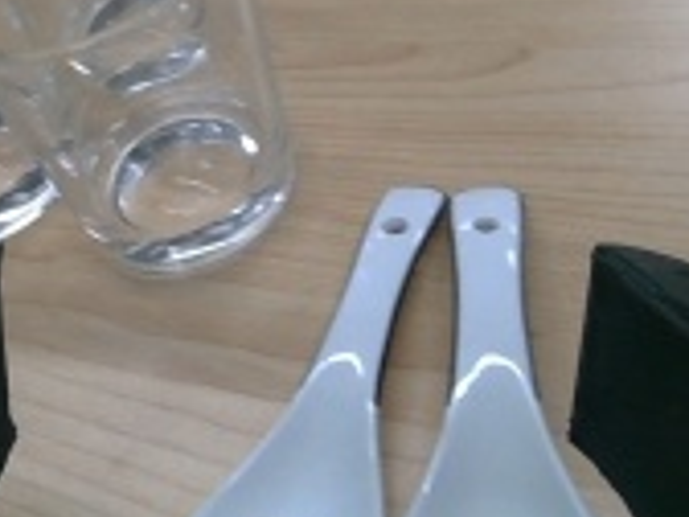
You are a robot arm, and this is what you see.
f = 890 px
**Question:** distance from the point at (248, 494) to the point at (375, 457)? (in mm)
**Answer:** 28 mm

**Question:** Is the point at (14, 190) nearer to the point the photo was taken from than the point at (75, 457)?
**Answer:** no

**Question:** how far away is the point at (108, 145) from the camera in this shot
(in mm)
**Answer:** 198 mm

**Question:** ok so the point at (326, 145) and the point at (248, 494), which one is further away from the camera in this shot
**Answer:** the point at (326, 145)

**Question:** In three-dimensional space, how far apart are the point at (14, 190) and the point at (75, 457)? (in mm)
**Answer:** 88 mm

**Question:** please estimate depth for the point at (223, 449)
(in mm)
**Answer:** 208 mm

